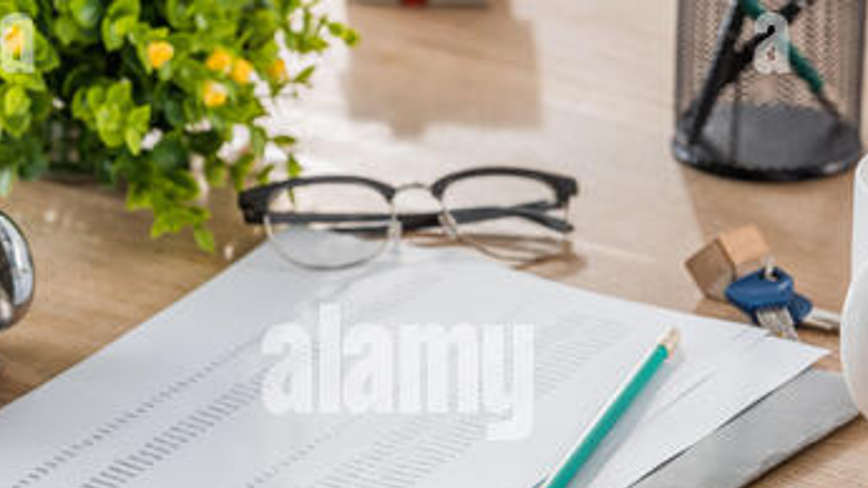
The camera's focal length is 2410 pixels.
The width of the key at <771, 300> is 2.2 cm.
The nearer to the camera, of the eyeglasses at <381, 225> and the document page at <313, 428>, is the document page.
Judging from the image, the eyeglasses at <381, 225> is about 13.6 cm long.
